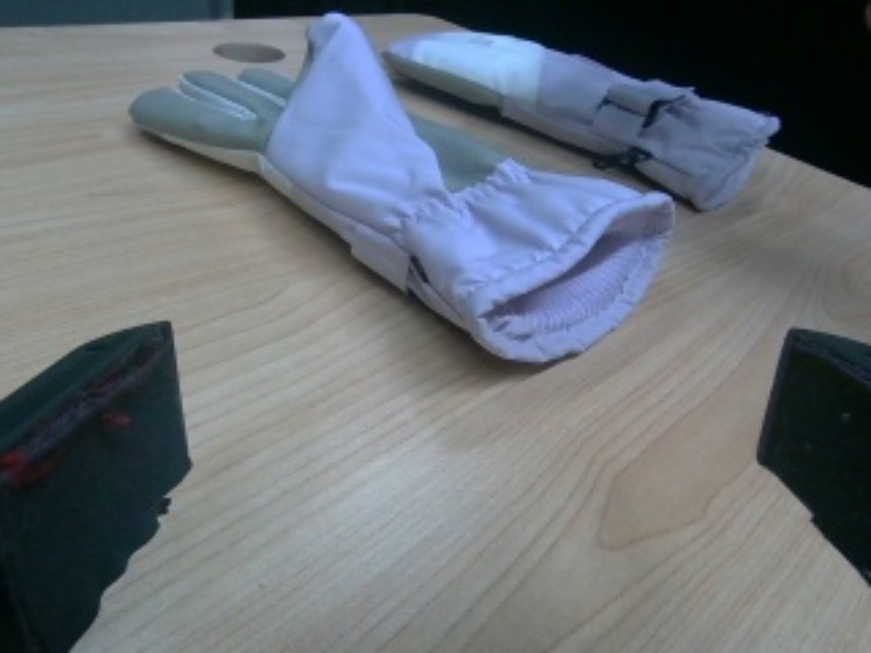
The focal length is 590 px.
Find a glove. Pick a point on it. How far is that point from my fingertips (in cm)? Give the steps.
Where the fingertips would meet: at (467, 366), depth ≈ 11.4 cm
Glove: at (689, 140), depth ≈ 31.1 cm
Forward = object depth - fingertip depth = 31.1 - 11.4 = 19.7 cm
Right of the fingertips ≈ 13.5 cm
Down from the fingertips ≈ -10.6 cm
Straight-line distance = √(forward² + right² + down²) = √(19.7² + 13.5² + (-10.6)²) = 26.1 cm
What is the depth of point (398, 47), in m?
0.391
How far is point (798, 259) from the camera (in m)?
0.287
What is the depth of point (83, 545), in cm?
6.2
